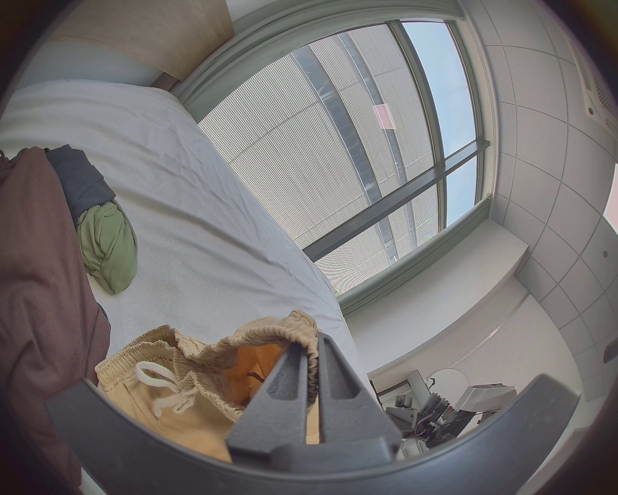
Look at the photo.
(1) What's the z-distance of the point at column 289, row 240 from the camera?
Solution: Approximately 47.6 inches.
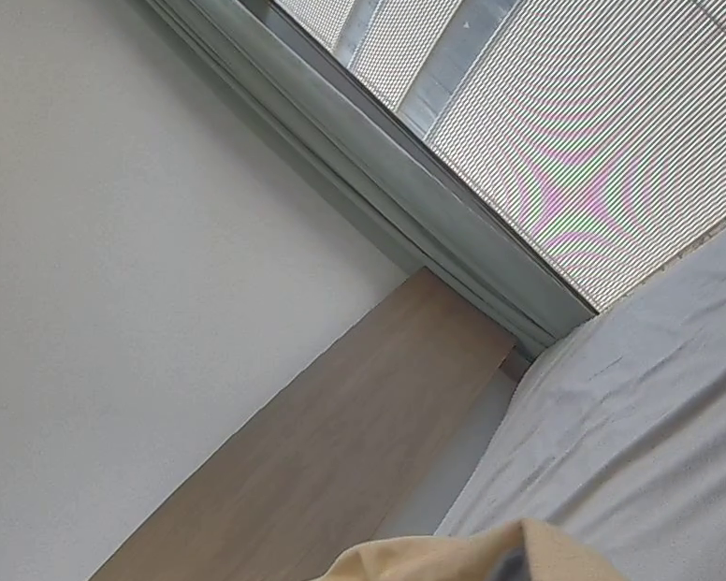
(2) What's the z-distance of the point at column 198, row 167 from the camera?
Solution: Approximately 63.1 inches.
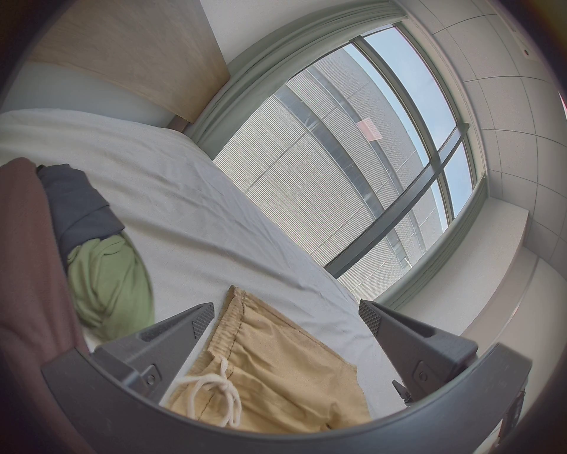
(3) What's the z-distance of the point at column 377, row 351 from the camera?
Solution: Approximately 25.7 inches.
